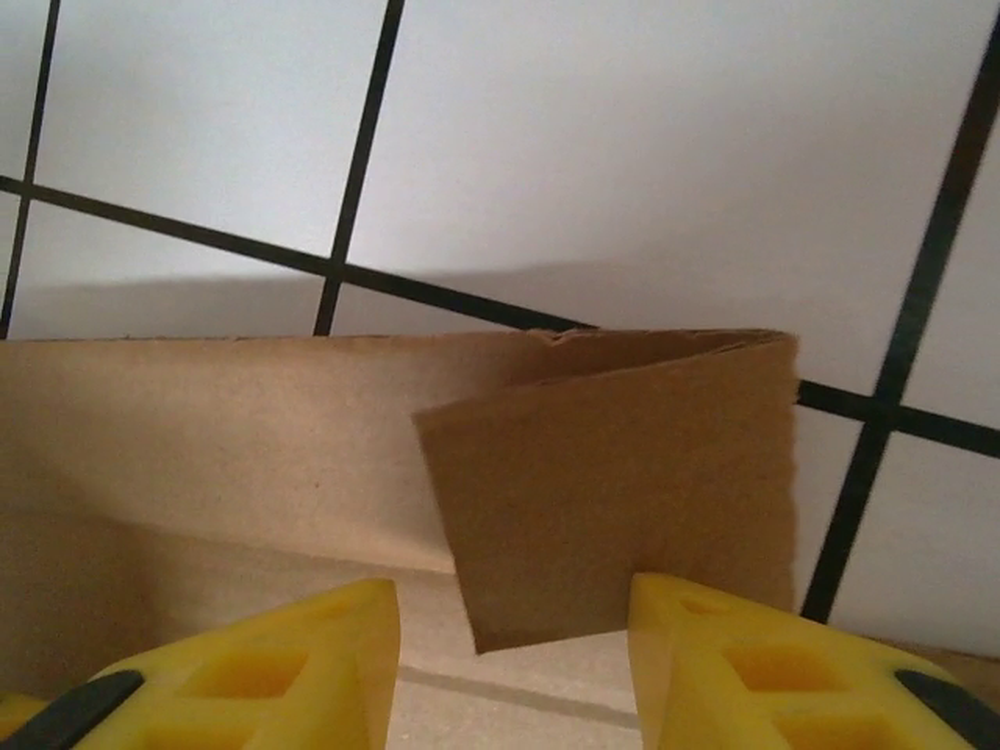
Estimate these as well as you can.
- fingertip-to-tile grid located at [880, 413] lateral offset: Right: 5 cm
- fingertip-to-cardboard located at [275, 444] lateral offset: Left: 5 cm
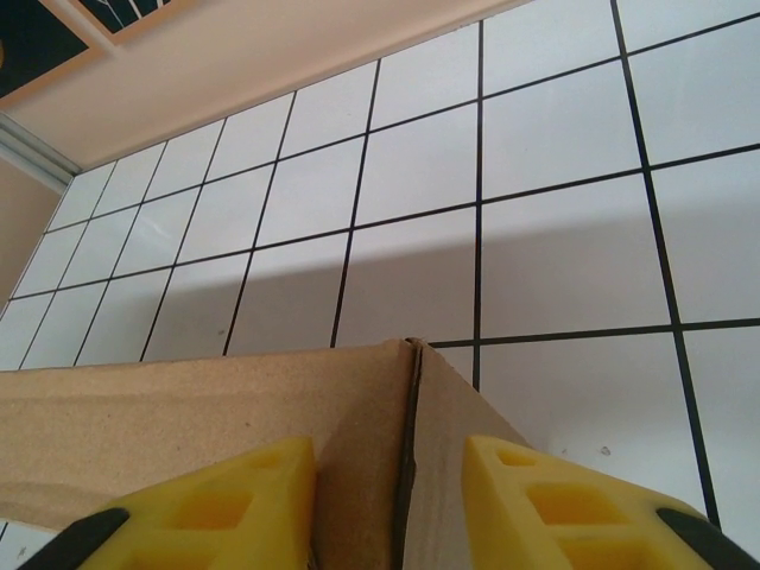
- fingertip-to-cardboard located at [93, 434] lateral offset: Left: 9 cm
